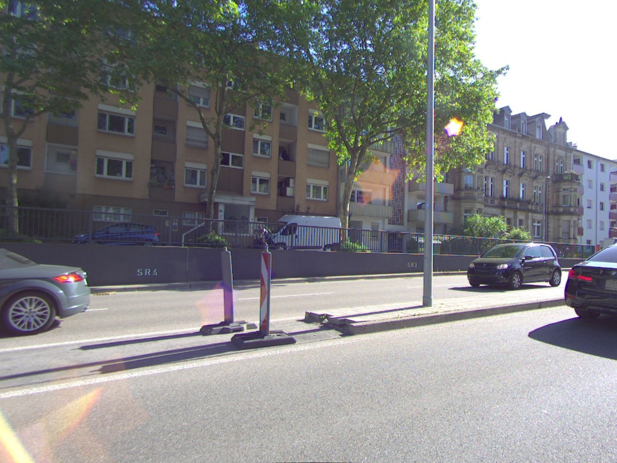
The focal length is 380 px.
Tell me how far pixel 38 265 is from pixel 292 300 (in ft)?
16.8

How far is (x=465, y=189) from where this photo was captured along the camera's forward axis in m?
38.4

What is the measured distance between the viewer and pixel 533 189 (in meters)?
47.7

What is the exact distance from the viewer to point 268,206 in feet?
96.2

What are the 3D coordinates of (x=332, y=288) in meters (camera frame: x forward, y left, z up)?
(12.09, -0.76, -1.74)

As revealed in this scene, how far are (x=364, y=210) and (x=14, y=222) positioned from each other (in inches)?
916

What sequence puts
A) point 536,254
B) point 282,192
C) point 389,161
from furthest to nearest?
1. point 389,161
2. point 282,192
3. point 536,254

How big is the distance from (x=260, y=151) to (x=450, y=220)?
2103 centimetres

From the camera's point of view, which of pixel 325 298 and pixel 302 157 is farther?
pixel 302 157

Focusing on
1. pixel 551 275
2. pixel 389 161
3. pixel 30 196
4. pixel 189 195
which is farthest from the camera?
pixel 389 161

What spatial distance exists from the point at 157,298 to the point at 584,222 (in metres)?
62.1

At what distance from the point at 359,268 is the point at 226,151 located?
1550cm

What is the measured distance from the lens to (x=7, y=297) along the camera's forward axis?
5.70m

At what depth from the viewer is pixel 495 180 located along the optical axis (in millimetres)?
43446

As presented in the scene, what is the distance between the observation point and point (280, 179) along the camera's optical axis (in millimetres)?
31790

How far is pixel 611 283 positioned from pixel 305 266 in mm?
10977

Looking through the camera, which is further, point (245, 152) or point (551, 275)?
point (245, 152)

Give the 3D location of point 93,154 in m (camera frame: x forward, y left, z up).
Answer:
(23.77, 13.28, 4.59)

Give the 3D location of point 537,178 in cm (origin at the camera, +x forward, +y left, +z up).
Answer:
(4739, -2888, 646)

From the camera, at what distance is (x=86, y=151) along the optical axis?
23508 mm

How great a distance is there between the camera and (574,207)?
51.8m

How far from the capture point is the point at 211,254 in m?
13.7
